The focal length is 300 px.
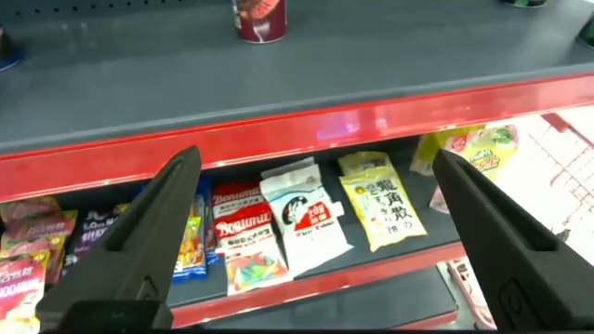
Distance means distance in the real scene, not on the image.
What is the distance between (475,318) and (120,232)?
111.7 centimetres

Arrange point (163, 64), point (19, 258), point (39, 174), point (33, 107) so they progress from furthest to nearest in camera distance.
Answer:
point (19, 258), point (163, 64), point (33, 107), point (39, 174)

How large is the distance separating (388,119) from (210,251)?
1.538ft

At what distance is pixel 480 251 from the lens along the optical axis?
99mm

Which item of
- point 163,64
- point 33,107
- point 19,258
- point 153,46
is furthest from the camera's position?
point 19,258

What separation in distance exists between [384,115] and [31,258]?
2.302 feet

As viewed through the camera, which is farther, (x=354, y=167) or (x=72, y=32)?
(x=354, y=167)

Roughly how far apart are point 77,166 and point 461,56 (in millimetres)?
409

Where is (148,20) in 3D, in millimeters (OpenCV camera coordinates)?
(-215, -210, 441)

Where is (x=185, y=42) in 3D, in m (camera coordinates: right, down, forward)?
(-0.143, -0.159, 0.391)

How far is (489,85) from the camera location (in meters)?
0.32

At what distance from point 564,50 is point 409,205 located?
0.40 m

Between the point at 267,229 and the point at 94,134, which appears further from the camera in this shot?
the point at 267,229

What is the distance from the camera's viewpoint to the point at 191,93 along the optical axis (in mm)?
306

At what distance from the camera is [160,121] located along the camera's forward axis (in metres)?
0.27

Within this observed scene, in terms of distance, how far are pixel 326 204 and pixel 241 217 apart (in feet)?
0.60

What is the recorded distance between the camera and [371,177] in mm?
732

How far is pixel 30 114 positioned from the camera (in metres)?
0.29

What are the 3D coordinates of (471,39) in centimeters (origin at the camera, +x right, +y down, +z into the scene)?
(21.8, -15.8, 38.1)

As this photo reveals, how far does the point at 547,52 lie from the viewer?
356mm

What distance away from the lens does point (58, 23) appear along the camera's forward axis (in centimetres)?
43.7

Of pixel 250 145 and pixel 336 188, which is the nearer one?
pixel 250 145

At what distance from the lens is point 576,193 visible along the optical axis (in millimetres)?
605
